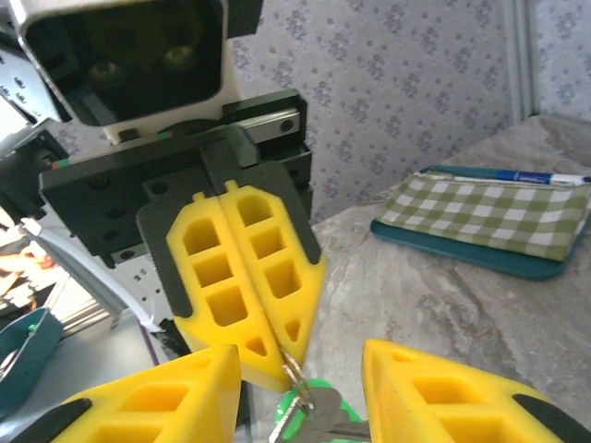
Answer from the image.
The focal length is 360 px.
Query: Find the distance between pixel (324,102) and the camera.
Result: 71.2 centimetres
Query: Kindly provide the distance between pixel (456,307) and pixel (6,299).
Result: 128.4 centimetres
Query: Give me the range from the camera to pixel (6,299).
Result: 110.5 centimetres
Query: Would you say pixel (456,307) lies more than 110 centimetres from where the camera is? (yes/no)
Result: no
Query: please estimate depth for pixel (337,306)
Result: 56.1 centimetres
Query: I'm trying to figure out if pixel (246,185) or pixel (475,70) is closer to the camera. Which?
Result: pixel (246,185)
